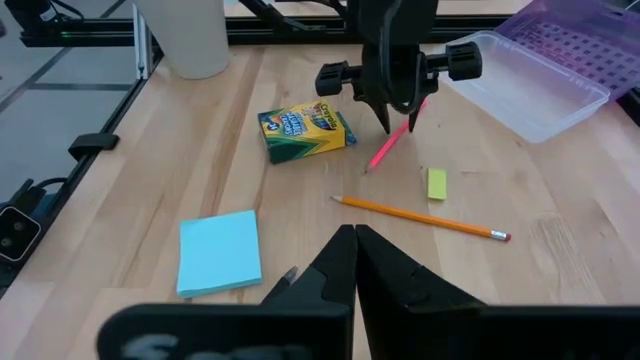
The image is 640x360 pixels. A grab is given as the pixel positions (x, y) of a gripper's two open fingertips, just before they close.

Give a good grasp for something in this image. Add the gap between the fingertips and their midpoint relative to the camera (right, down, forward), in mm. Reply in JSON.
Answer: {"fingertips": [[176, 262], [266, 245]], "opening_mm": 90, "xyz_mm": [-100, 72, 325]}

